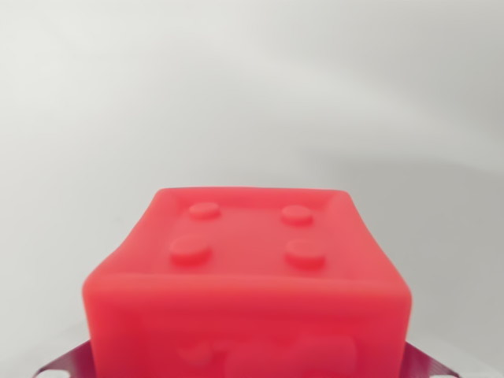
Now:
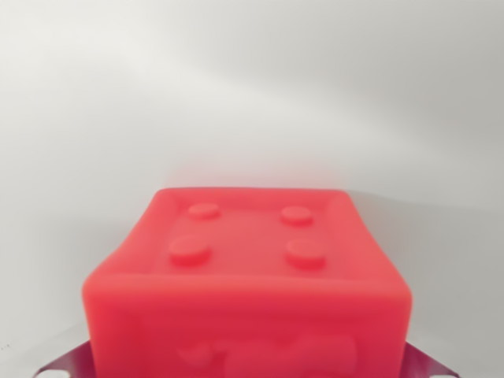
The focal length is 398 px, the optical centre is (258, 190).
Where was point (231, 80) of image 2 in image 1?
[269, 53]
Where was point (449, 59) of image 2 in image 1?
[393, 45]
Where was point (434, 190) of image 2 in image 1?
[385, 124]
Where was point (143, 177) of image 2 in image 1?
[214, 110]
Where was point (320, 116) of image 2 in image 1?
[320, 76]
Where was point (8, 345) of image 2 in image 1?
[120, 217]
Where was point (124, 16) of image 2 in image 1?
[211, 15]
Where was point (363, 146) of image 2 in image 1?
[344, 95]
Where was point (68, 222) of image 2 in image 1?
[167, 137]
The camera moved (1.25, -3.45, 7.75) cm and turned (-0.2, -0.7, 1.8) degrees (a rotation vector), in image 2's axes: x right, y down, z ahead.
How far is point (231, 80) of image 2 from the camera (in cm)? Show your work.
Match in image 1: (269, 53)
Lens distortion: small
Without the rotation = (269, 53) rotated by (0.2, 0.7, -1.8) degrees = (270, 51)
Parallax in x = 270 - 231 = 39 px
Pixels from centre = 270 - 258 = 12 px
Depth = (focal length * move right - pixels from centre * move ahead) / parallax = (398 * 1.25 - 12 * 7.75) / 39 = (497.5 - 93) / 39 = 404.5 / 39 = 10.4 cm
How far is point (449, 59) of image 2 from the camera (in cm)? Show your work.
Match in image 1: (393, 45)
Lens distortion: small
Without the rotation = (393, 45) rotated by (0.2, 0.7, -1.8) degrees = (394, 39)
Parallax in x = 394 - 449 = -55 px
Pixels from centre = 394 - 258 = 136 px
Depth = (focal length * move right - pixels from centre * move ahead) / parallax = (398 * 1.25 - 136 * 7.75) / (-55) = (497.5 - 1054) / (-55) = -556.5 / (-55) = 10.1 cm
